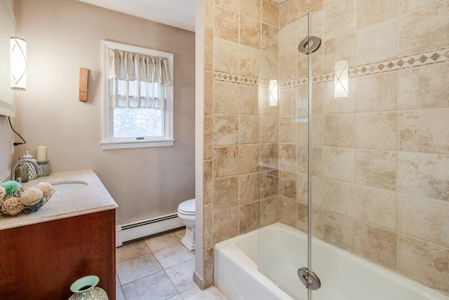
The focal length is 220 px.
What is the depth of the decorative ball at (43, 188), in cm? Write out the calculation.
Endpoints: (40, 182), (49, 194)
Physical size ~ 8.4 cm
Size in pixels = sqrt((49 - 40)**2 + (194 - 182)**2) = 15 px
Distance = focal length * physical size / size in pixels = 220 * 8.4 / 15 = 123.2 cm
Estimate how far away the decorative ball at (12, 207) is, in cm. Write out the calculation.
Endpoints: (1, 206), (24, 206)
Physical size ~ 11.0 cm
Size in pixels = 24 - 1 = 23 px
Distance = focal length * physical size / size in pixels = 220 * 11.0 / 23 = 105.2 cm
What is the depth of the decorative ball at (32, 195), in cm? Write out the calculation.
Endpoints: (19, 197), (43, 197)
Physical size ~ 11.9 cm
Size in pixels = 43 - 19 = 24 px
Distance = focal length * physical size / size in pixels = 220 * 11.9 / 24 = 109.1 cm
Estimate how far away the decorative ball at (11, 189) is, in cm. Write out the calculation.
Endpoints: (0, 185), (21, 185)
Physical size ~ 10.9 cm
Size in pixels = 21 - 0 = 21 px
Distance = focal length * physical size / size in pixels = 220 * 10.9 / 21 = 114.2 cm
